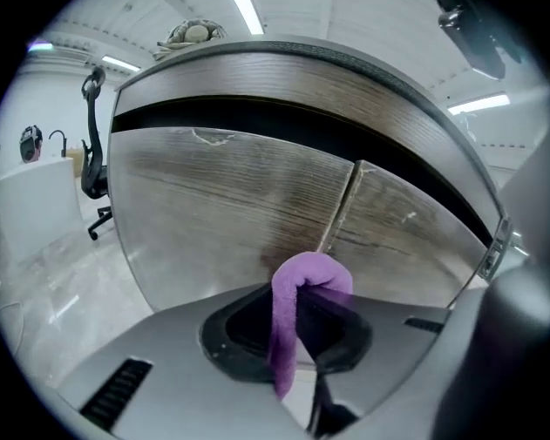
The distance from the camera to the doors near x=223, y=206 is 0.120 metres.
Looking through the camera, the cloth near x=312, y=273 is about 0.090 metres away.
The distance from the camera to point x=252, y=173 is 0.106 metres.
